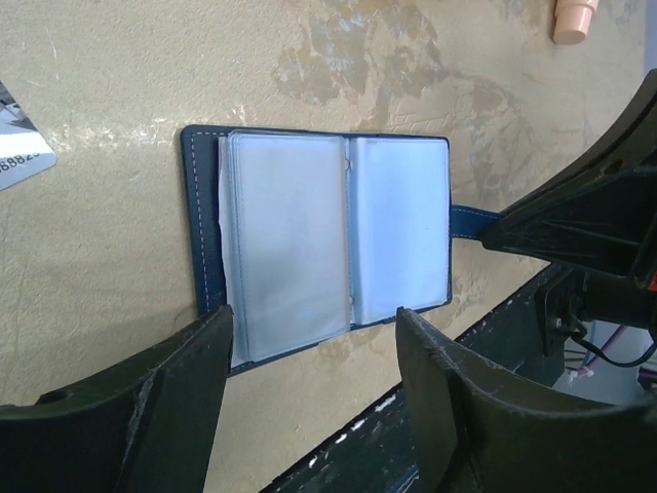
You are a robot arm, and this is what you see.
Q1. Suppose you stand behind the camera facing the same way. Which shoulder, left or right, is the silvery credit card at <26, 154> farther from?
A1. right

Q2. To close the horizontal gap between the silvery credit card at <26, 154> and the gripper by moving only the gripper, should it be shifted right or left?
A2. left

